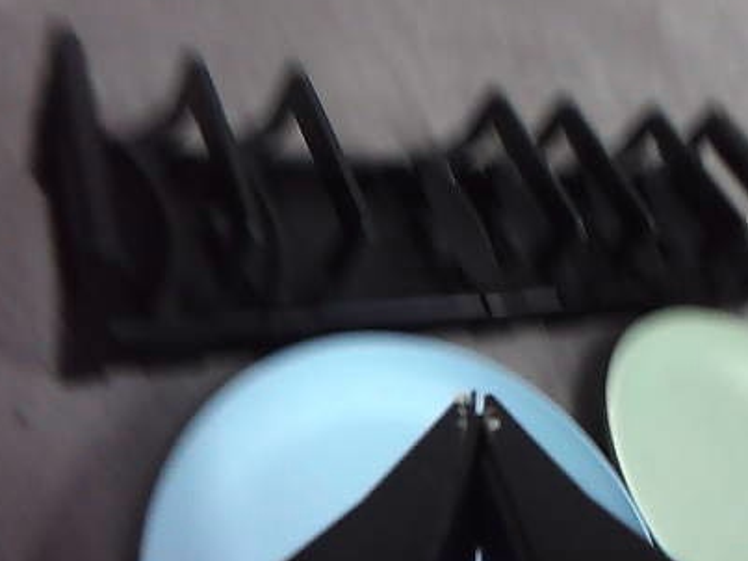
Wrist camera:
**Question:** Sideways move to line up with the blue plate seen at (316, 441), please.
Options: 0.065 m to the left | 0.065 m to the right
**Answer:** 0.065 m to the left

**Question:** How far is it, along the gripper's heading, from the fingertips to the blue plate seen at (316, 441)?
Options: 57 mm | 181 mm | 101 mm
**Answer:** 181 mm

